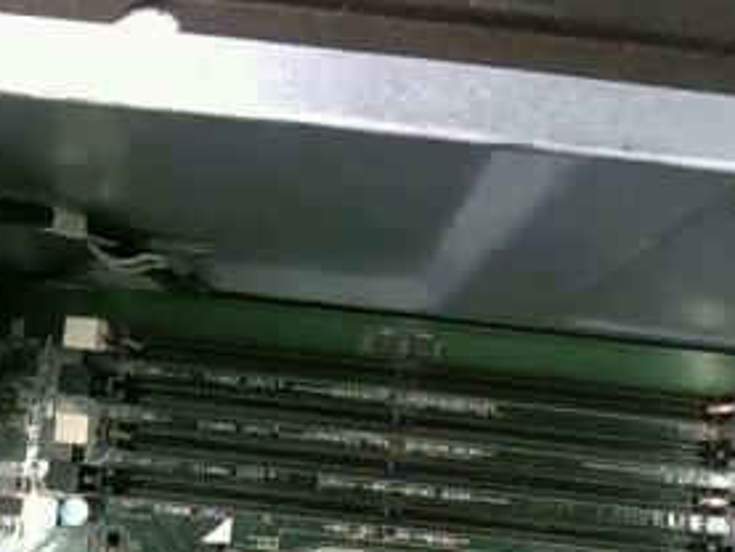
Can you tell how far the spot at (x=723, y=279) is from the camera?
18.2 centimeters

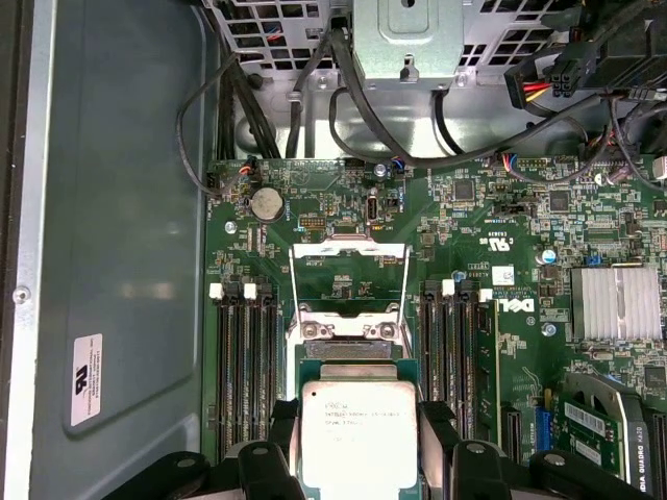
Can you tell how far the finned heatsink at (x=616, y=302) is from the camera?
23.4 centimeters

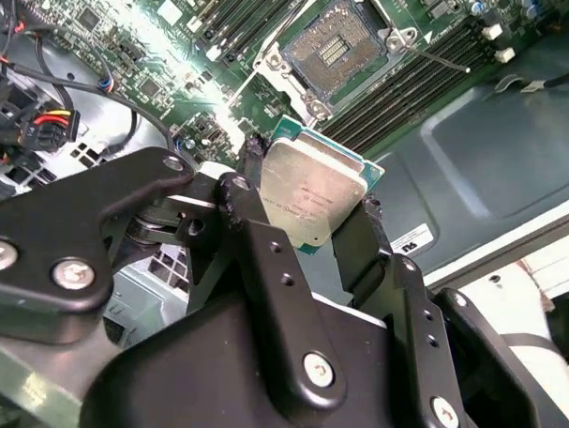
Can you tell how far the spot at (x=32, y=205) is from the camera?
6.8 centimeters

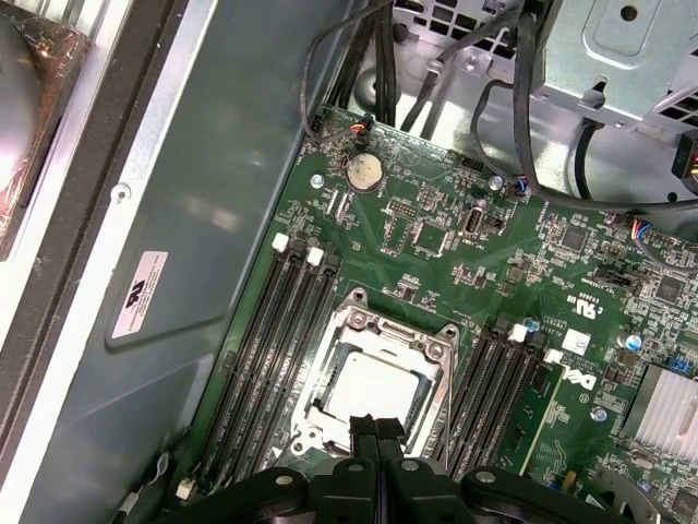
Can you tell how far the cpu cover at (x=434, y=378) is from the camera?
23.7 centimeters

